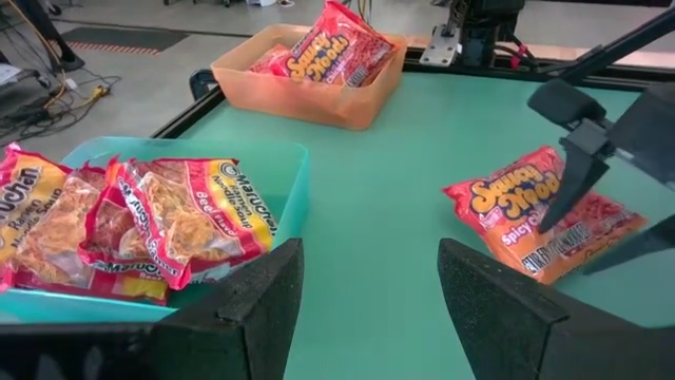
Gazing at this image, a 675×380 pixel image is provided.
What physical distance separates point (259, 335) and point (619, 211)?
35.0cm

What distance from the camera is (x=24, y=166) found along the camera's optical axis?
29.7cm

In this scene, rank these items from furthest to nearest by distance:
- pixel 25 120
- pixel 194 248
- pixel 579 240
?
pixel 25 120 > pixel 579 240 > pixel 194 248

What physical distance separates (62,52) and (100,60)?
0.277 meters

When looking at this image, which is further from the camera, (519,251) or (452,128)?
(452,128)

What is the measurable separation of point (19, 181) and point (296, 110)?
305 millimetres

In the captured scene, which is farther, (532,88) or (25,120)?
(25,120)

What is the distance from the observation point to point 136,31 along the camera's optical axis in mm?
3614

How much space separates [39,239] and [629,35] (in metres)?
0.695

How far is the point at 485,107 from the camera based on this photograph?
48.2cm

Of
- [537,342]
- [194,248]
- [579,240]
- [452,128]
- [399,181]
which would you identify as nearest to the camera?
[537,342]

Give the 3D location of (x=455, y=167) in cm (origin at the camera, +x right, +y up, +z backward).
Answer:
(13.3, 3.0, -39.7)

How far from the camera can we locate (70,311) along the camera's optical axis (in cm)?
23.8

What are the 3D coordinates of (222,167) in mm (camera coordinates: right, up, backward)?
(-115, 25, -332)

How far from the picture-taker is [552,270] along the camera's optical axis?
271mm

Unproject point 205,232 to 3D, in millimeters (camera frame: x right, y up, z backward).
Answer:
(-103, -30, -259)

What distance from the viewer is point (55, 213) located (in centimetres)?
27.2

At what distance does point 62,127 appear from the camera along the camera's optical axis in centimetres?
228.5

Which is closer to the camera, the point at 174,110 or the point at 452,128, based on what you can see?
the point at 452,128

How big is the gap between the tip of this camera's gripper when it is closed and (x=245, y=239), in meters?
0.189

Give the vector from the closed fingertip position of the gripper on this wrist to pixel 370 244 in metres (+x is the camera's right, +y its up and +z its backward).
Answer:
(0.019, -0.029, -0.216)

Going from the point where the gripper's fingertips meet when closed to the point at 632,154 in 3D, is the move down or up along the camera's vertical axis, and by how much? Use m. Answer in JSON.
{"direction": "up", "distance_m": 0.045}

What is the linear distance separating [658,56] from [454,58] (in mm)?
319

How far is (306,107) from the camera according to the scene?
465 millimetres

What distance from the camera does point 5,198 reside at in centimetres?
28.2

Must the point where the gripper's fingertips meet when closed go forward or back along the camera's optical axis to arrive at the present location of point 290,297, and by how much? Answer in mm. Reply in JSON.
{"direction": "back", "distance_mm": 20}

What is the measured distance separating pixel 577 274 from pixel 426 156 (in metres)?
0.196
